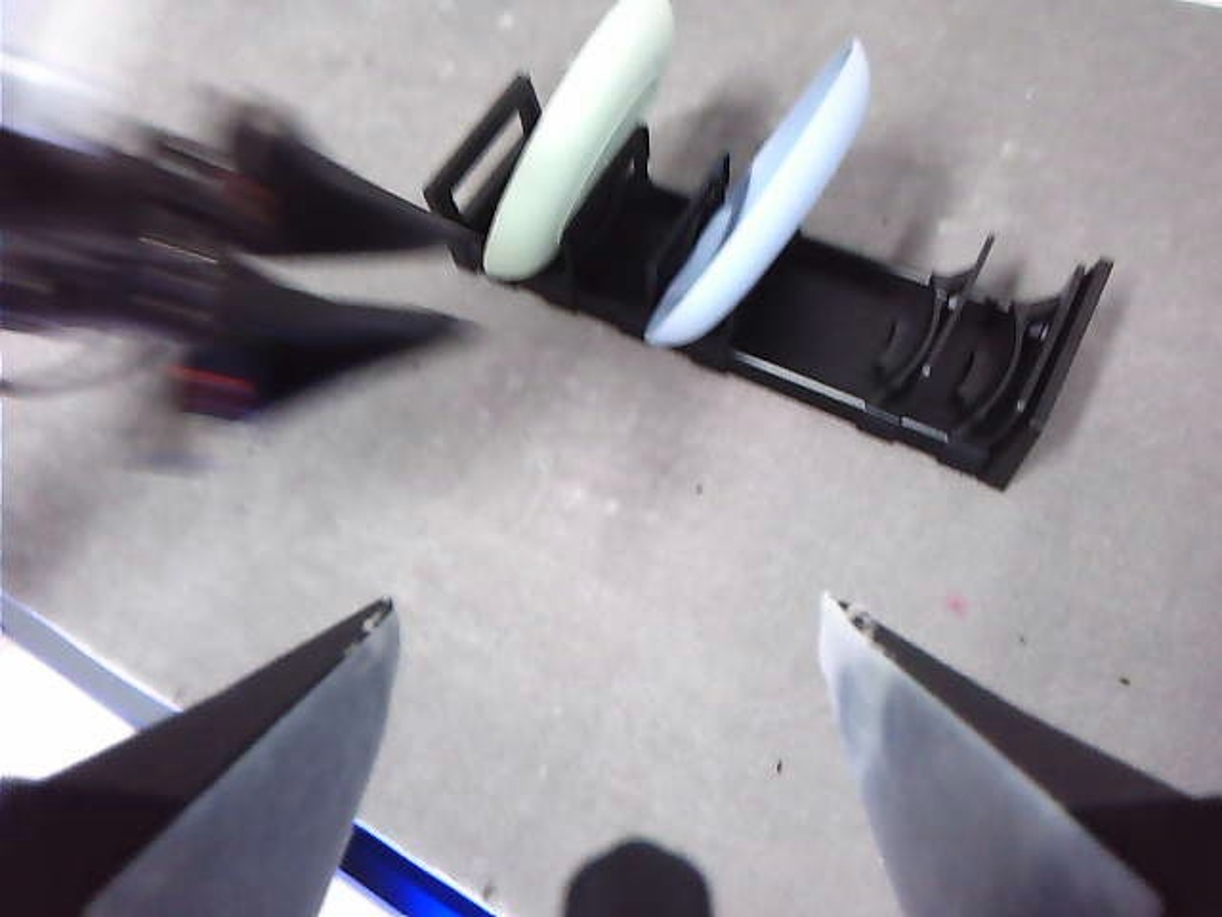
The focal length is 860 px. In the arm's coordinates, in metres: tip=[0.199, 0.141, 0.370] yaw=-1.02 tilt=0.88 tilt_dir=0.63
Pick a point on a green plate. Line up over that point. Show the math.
Green plate: at (583, 127)
Going straight down, the gripper lands at: (688, 842)
Error right in the image: about -0.039 m
Error up in the image: about 0.322 m
Image right, in the arm's axes = (cos(yaw), sin(yaw)) = (cos(-1.02), sin(-1.02)) = (0.523, -0.852)
Image up, in the arm's axes = (-sin(yaw), cos(yaw)) = (0.852, 0.523)
Move = error right * image right + error up * image up = -0.039 * (0.523, -0.852) + 0.322 * (0.852, 0.523) = (0.254, 0.202) m
Target = tip + move = (0.199, 0.141) + (0.254, 0.202) = (0.453, 0.343) m
Length of the move = sqrt(0.254^2 + 0.202^2) = 0.325 m
Lined up to begin with (within 0.02 m)? 0.325 >= 0.02, so no
